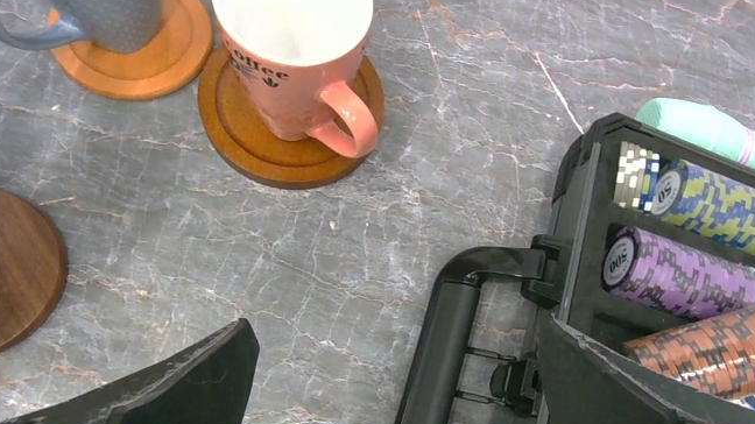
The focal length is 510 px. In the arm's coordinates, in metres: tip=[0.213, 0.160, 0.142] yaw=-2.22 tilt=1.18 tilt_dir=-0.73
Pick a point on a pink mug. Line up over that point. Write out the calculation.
Pink mug: at (295, 34)
Where the gripper would land: (353, 372)
Offset right in the picture ≈ -0.038 m
Offset up in the picture ≈ 0.131 m
Picture right, in the arm's axes = (cos(yaw), sin(yaw)) = (cos(-2.22), sin(-2.22)) = (-0.605, -0.797)
Picture up, in the arm's axes = (-sin(yaw), cos(yaw)) = (0.797, -0.605)
Move = offset right × picture right + offset up × picture up = -0.038 × (-0.605, -0.797) + 0.131 × (0.797, -0.605) = (0.127, -0.049) m
New position = tip + move = (0.213, 0.160) + (0.127, -0.049) = (0.340, 0.111) m
Distance to move = √(0.127² + (-0.049)²) = 0.136 m
Lined up already (within 0.02 m)? 0.136 ≥ 0.02, so no
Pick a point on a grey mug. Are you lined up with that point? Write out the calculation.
Grey mug: at (113, 19)
Where the gripper would land: (353, 372)
Offset right in the picture ≈ -0.135 m
Offset up in the picture ≈ 0.176 m
Picture right, in the arm's axes = (cos(yaw), sin(yaw)) = (cos(-2.22), sin(-2.22)) = (-0.605, -0.797)
Picture up, in the arm's axes = (-sin(yaw), cos(yaw)) = (0.797, -0.605)
Move = offset right × picture right + offset up × picture up = -0.135 × (-0.605, -0.797) + 0.176 × (0.797, -0.605) = (0.222, 0.001) m
New position = tip + move = (0.213, 0.160) + (0.222, 0.001) = (0.435, 0.161) m
Distance to move = √(0.222² + 0.001²) = 0.222 m
Lined up (within 0.02 m)? 0.222 ≥ 0.02, so no
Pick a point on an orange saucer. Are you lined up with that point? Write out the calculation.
Orange saucer: at (140, 75)
Where the gripper would land: (353, 372)
Offset right in the picture ≈ -0.130 m
Offset up in the picture ≈ 0.168 m
Picture right, in the arm's axes = (cos(yaw), sin(yaw)) = (cos(-2.22), sin(-2.22)) = (-0.605, -0.797)
Picture up, in the arm's axes = (-sin(yaw), cos(yaw)) = (0.797, -0.605)
Move = offset right × picture right + offset up × picture up = -0.130 × (-0.605, -0.797) + 0.168 × (0.797, -0.605) = (0.213, 0.002) m
New position = tip + move = (0.213, 0.160) + (0.213, 0.002) = (0.426, 0.162) m
Distance to move = √(0.213² + 0.002²) = 0.213 m
Lined up (within 0.02 m)? 0.213 ≥ 0.02, so no
